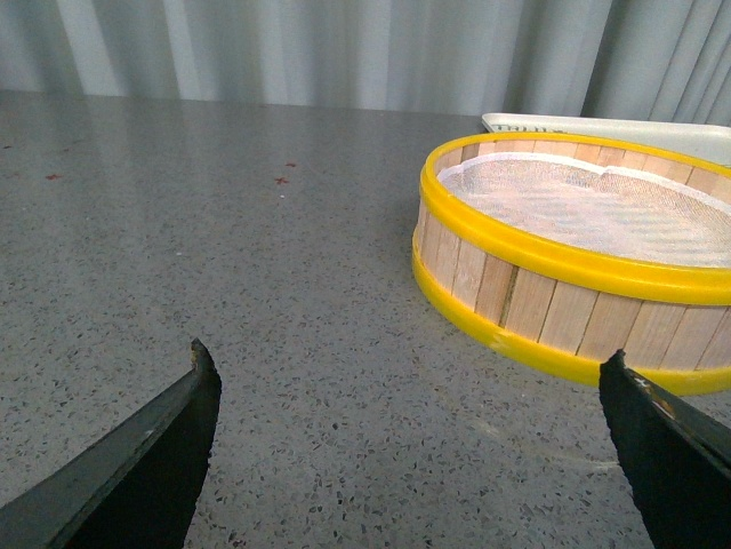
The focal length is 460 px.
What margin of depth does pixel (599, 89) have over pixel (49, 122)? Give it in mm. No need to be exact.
Approx. 97 millimeters
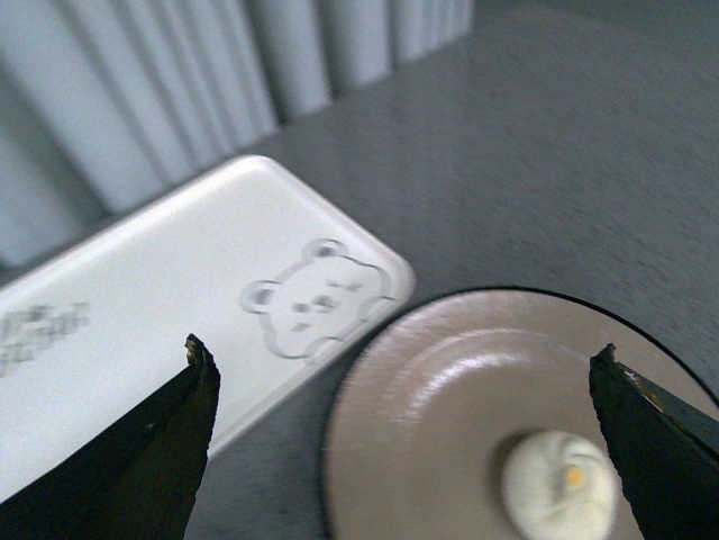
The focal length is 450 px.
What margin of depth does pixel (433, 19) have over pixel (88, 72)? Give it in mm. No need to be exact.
Approx. 228 millimeters
